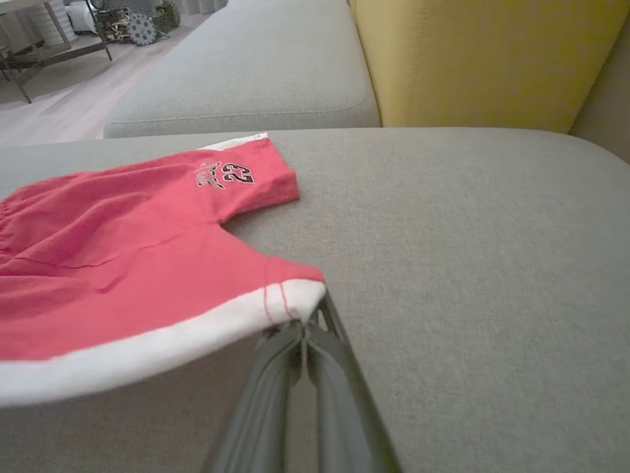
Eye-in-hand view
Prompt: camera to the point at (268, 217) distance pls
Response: approximately 30.2 cm

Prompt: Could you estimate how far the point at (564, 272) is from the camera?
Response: approximately 25.1 cm

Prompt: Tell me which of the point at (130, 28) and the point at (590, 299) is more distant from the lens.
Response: the point at (130, 28)

